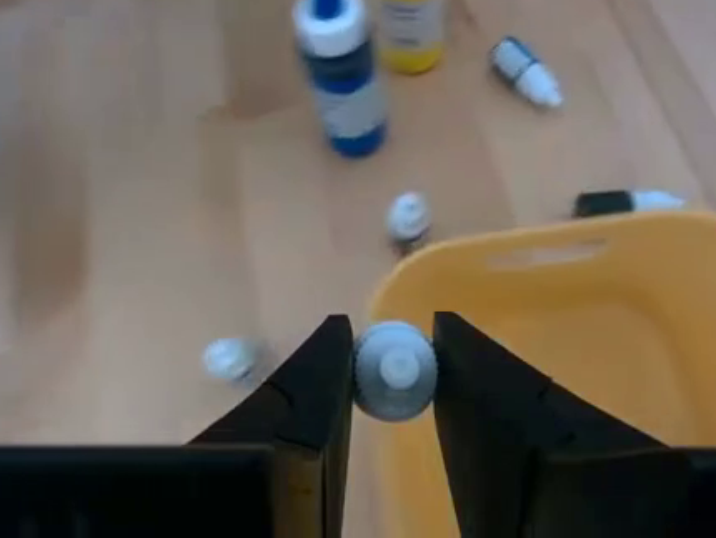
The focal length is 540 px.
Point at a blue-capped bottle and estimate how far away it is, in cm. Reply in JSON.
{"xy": [328, 10], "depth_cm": 22.5}
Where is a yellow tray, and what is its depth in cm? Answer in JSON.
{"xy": [620, 297], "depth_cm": 24.3}
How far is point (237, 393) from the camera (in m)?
0.267
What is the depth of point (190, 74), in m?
0.349
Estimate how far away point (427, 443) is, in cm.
24.4
